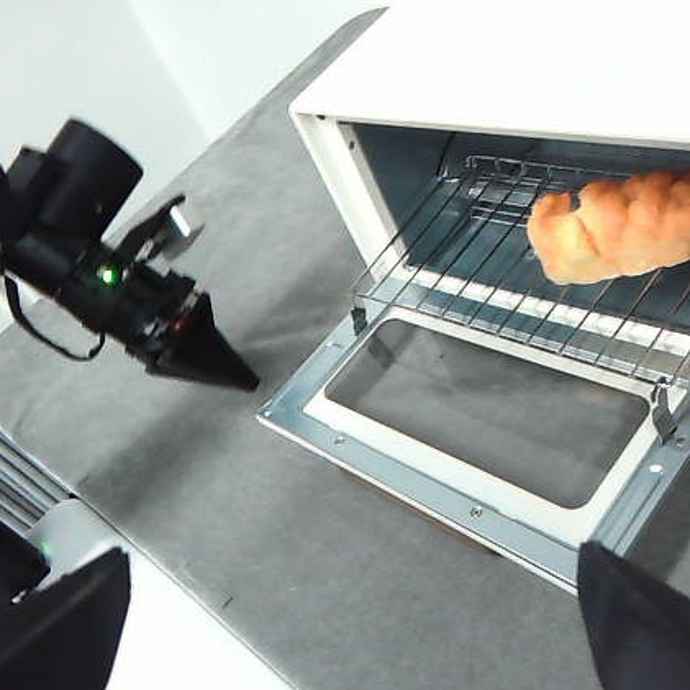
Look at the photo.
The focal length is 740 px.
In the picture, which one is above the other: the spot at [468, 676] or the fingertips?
The fingertips
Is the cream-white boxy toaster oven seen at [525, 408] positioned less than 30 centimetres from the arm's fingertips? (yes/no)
No
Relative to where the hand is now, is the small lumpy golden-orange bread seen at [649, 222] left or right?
right
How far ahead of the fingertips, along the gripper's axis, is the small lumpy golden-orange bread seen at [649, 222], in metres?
0.320
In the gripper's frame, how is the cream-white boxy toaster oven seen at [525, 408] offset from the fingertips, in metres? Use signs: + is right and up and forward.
[0.124, -0.130, 0.380]
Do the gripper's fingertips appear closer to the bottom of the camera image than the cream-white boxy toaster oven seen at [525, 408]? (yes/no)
Yes
